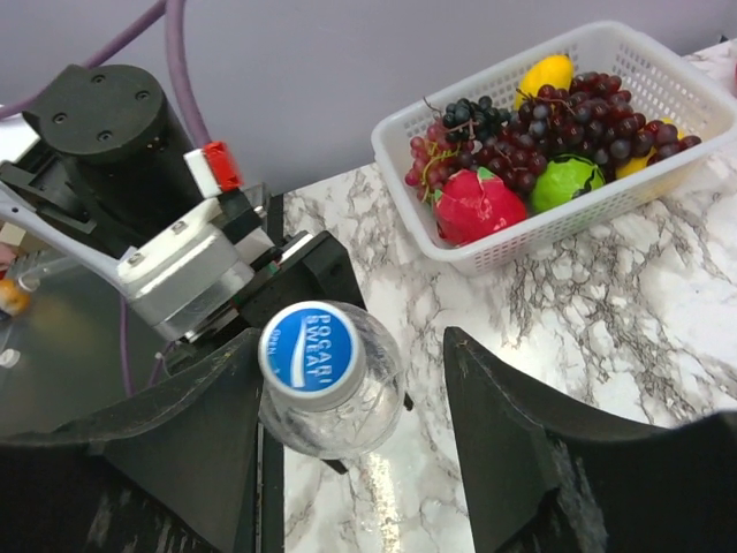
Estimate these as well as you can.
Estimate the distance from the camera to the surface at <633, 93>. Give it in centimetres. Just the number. 55.8
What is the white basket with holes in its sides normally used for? It is normally used for holding and carrying things.
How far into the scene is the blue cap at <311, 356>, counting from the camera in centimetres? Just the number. 12.3
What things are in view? A bottle, a basket of fruit, robot grippers, cables and a marble-patterned surface.
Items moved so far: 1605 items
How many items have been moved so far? So far, 1605 items have been moved.
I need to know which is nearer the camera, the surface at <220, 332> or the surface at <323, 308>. surface at <323, 308>
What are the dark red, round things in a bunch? They are grapes.
